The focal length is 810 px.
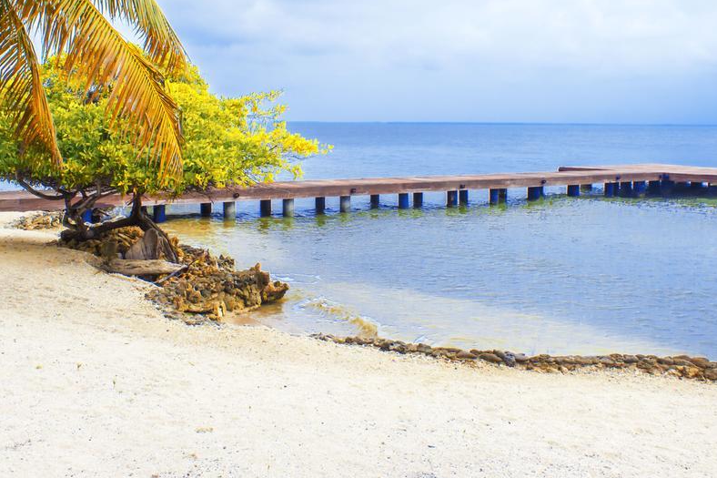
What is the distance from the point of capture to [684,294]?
1568 centimetres

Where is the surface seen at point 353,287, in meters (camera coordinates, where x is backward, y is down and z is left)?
(-15.07, 0.88, 0.10)

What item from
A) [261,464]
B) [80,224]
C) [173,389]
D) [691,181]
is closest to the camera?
[261,464]

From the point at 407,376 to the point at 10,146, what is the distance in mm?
7473

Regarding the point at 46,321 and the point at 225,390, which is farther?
the point at 46,321

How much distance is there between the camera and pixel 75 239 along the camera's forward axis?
13.4 meters

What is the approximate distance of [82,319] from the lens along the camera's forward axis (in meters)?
8.95

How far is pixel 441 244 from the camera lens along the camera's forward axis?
21374 millimetres

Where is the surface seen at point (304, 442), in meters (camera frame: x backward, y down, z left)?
(-5.36, 1.31, 0.35)

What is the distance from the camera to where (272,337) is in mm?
9366

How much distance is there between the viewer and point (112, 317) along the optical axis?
924 cm

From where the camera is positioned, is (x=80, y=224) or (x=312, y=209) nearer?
(x=80, y=224)

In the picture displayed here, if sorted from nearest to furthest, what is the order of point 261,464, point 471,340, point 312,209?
point 261,464
point 471,340
point 312,209

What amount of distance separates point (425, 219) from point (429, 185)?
9.40 ft

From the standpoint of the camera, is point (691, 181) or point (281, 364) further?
point (691, 181)

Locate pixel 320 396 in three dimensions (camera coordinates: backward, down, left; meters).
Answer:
(-6.66, 1.26, 0.31)

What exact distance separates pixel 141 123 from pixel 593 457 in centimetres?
548

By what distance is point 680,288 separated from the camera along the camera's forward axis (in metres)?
16.3

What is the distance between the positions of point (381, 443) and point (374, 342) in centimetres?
423

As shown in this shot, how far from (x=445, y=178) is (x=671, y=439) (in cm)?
2483

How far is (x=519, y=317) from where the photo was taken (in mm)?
13055

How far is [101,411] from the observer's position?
5.62 metres

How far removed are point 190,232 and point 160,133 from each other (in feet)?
45.8
